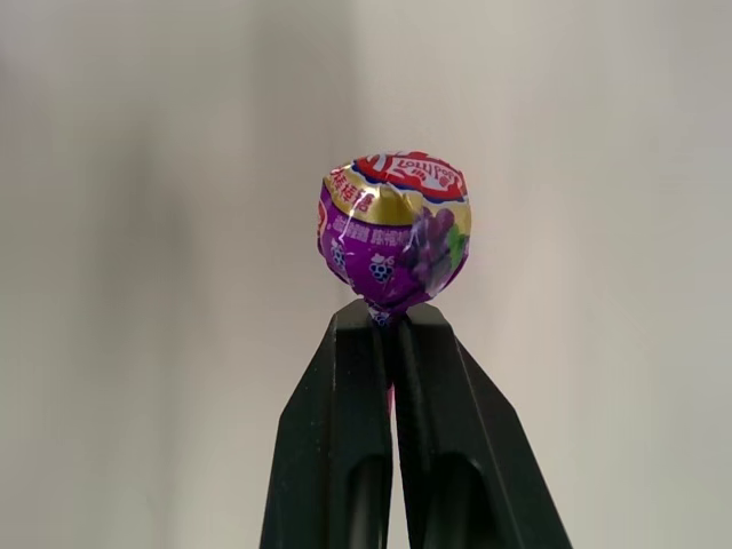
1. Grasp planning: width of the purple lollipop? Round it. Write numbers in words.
three centimetres
